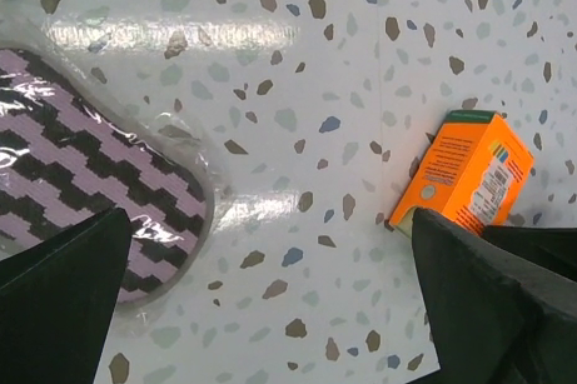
Operator: What's the forward offset of the orange pack at (476,166) from the fingertips along the tool axis?
Robot: about 15.3cm
